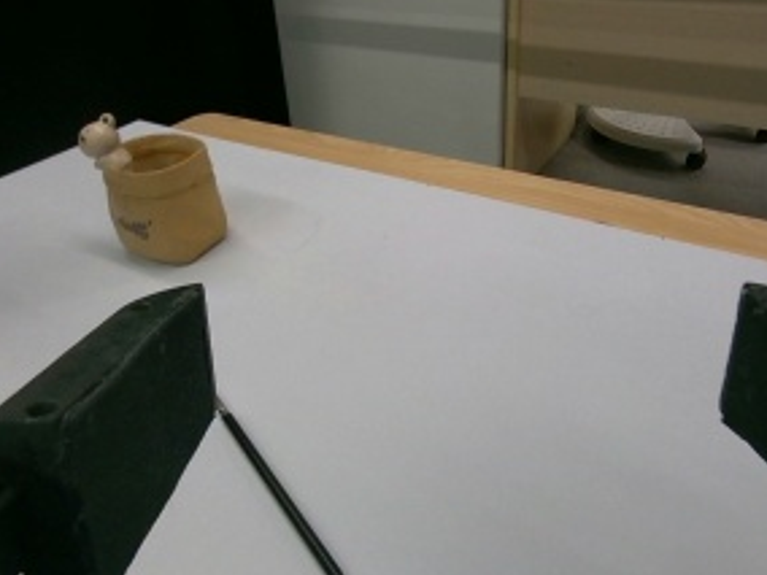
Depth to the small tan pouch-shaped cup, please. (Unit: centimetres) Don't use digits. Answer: forty-one centimetres
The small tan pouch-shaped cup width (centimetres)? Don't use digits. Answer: eight centimetres
